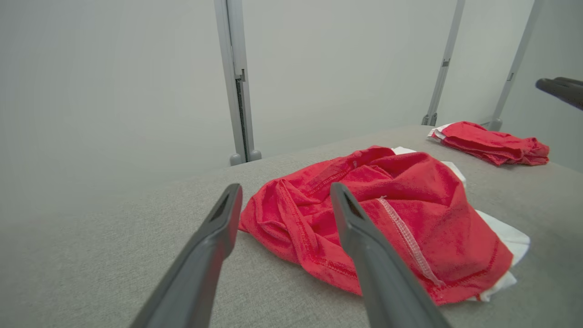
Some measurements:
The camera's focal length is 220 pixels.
1. Depth of the spot at <375, 140> from the viewer? I need it in inches. Just the number.
20.7
2. What's the depth of the spot at <175, 280> in this frame? I need it in inches. Just the number.
2.3
3. closest to cam between the spot at <196, 188> and the spot at <263, 123>?
spot at <196, 188>
